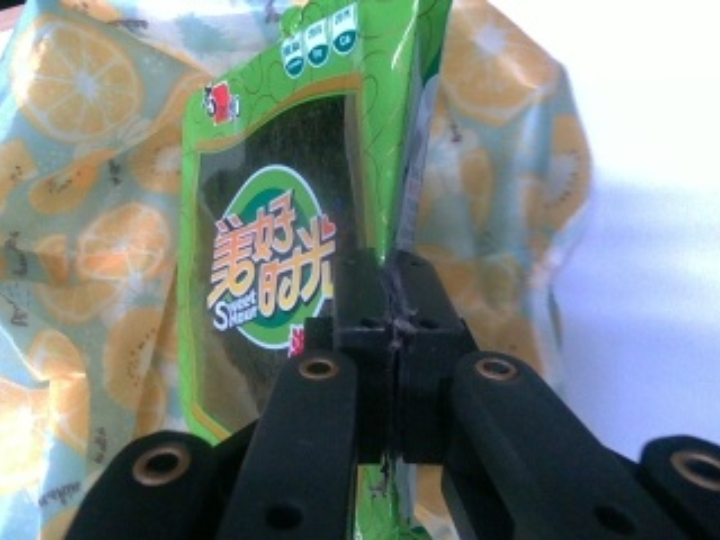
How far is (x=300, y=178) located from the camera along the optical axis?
0.142 metres

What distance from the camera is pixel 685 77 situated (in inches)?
8.53

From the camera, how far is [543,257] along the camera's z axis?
0.184m

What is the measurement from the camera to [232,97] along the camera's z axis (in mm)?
173

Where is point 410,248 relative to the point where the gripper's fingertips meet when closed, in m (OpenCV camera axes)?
(0.010, -0.011, 0.003)

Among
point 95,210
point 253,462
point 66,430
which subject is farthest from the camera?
point 95,210

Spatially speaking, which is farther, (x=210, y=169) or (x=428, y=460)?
(x=210, y=169)

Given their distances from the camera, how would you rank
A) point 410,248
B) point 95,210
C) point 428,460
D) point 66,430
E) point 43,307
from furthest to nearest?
1. point 95,210
2. point 43,307
3. point 66,430
4. point 410,248
5. point 428,460

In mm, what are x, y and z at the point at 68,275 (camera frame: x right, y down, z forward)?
(-140, 3, 226)

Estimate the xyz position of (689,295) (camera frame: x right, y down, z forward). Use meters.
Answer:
(0.122, 0.010, 0.188)

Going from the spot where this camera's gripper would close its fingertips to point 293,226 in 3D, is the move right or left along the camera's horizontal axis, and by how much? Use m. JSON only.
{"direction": "left", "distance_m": 0.022}

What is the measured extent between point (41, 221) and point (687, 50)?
29.8cm

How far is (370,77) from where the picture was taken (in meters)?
0.109

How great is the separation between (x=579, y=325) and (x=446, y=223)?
73 millimetres

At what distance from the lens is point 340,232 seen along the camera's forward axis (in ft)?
0.400

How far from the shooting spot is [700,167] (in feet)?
0.663

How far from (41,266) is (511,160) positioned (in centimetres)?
20.8

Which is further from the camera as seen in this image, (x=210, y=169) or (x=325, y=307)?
(x=210, y=169)

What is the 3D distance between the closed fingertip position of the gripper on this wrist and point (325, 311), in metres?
0.014

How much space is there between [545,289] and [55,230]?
0.722 ft

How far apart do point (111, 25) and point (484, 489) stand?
20.6 centimetres

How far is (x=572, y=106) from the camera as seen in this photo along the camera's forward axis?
17.3cm

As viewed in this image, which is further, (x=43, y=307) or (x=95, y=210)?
(x=95, y=210)

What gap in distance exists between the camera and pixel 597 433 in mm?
182

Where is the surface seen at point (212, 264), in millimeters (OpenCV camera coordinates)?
(-55, -2, 179)

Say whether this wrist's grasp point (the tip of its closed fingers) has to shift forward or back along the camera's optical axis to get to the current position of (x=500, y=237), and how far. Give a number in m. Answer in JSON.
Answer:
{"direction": "forward", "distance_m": 0.039}

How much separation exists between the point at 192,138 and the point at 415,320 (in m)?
0.150
